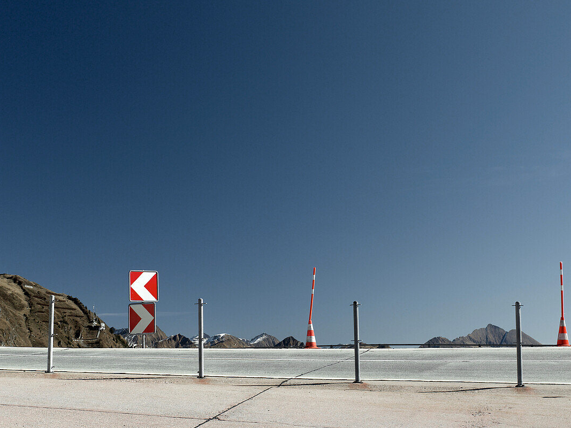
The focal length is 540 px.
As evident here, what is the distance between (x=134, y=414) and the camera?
6367 millimetres

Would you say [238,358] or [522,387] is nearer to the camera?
[522,387]

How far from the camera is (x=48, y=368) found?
10982 millimetres

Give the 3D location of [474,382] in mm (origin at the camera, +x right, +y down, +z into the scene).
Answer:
(3085, 2750, 8775)

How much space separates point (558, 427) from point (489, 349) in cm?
886

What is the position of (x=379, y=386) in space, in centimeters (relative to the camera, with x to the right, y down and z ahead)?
(147, 271, 843)

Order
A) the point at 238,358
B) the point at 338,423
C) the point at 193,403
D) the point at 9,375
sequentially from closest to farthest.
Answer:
the point at 338,423 → the point at 193,403 → the point at 9,375 → the point at 238,358

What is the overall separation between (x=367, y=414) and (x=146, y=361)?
26.4ft

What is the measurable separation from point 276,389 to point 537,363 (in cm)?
579

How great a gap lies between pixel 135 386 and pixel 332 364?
4505mm

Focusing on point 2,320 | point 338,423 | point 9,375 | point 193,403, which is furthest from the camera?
point 2,320

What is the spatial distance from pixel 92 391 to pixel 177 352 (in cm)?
681

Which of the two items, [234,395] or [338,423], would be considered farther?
[234,395]

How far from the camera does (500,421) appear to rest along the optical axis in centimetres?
592

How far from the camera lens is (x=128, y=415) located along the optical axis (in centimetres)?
635

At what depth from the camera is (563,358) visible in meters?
11.4

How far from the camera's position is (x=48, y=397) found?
755cm

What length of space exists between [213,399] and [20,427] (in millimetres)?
2444

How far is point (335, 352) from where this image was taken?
46.5 ft

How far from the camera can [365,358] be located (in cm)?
1269

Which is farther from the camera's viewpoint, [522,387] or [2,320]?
[2,320]

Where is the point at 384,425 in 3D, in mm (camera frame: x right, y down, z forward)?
(1056, 2259, 5737)

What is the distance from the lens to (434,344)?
49.4 ft
